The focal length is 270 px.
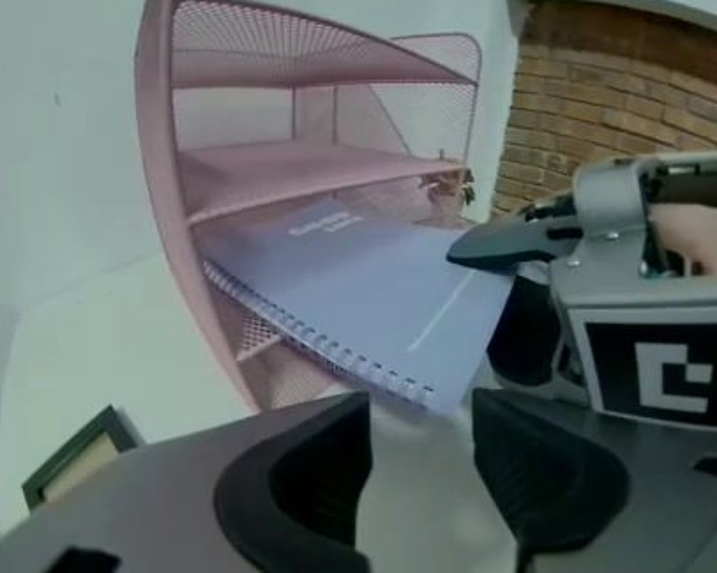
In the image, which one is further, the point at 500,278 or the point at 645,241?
the point at 500,278

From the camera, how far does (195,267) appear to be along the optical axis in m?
0.108

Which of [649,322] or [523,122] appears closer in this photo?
[649,322]

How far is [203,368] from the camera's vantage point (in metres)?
0.237

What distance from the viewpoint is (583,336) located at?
0.060 m

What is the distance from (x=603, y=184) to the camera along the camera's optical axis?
0.067 m

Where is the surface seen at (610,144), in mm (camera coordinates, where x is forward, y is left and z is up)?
(465, -672, 398)

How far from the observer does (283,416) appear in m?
0.077

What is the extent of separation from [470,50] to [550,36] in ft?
2.437

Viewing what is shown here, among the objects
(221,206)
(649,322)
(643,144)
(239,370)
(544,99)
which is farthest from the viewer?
(544,99)

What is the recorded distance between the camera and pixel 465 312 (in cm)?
13.1

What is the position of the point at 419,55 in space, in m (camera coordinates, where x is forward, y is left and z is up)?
(0.122, -0.029, 0.135)

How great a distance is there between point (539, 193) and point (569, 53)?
444mm

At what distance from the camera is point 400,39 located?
0.205 metres

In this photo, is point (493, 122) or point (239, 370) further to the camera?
point (493, 122)

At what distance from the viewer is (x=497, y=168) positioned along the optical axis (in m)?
0.745

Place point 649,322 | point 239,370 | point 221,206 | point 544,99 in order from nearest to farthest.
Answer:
point 649,322, point 221,206, point 239,370, point 544,99

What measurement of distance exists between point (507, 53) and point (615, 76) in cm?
32.0

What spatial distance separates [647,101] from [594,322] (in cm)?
87.8

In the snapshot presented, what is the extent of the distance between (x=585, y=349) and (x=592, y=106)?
34.00 inches

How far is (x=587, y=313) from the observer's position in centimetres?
5.7

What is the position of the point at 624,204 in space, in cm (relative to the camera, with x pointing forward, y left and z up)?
(6.1, -9.1, 2.9)

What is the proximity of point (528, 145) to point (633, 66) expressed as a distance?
394 mm
